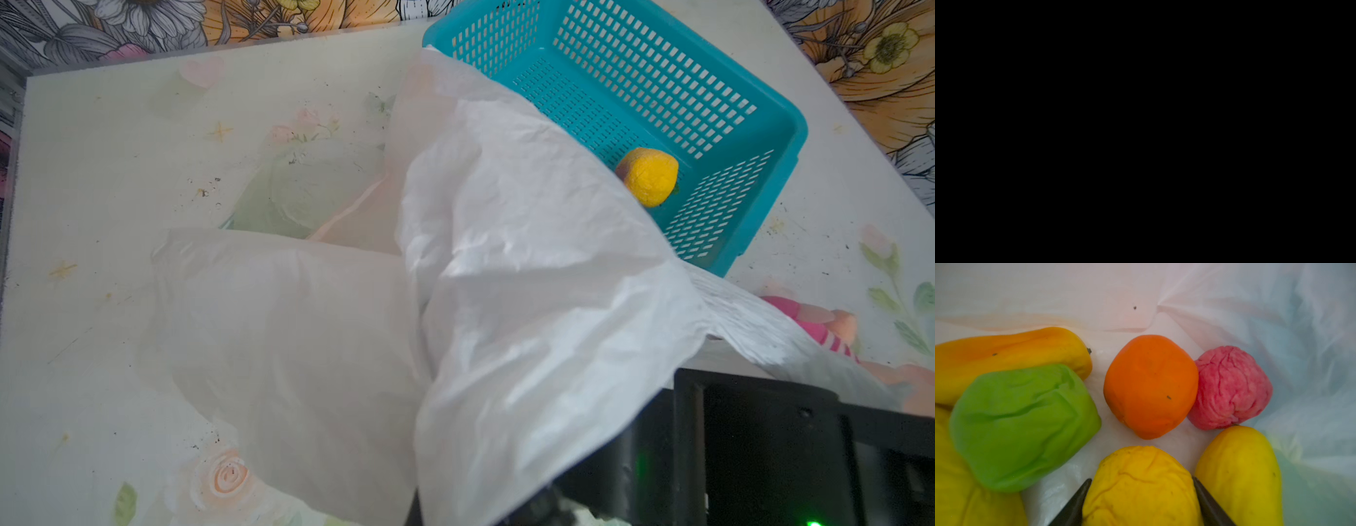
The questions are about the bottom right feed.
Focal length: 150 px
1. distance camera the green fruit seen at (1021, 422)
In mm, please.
76 mm
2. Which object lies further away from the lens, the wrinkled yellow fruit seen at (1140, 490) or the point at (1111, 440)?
the point at (1111, 440)
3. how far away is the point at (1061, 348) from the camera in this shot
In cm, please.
10.9 cm
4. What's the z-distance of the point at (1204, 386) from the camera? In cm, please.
11.9 cm
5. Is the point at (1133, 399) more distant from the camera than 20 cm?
no
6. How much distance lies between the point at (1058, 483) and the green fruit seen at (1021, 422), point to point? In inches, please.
2.5 in
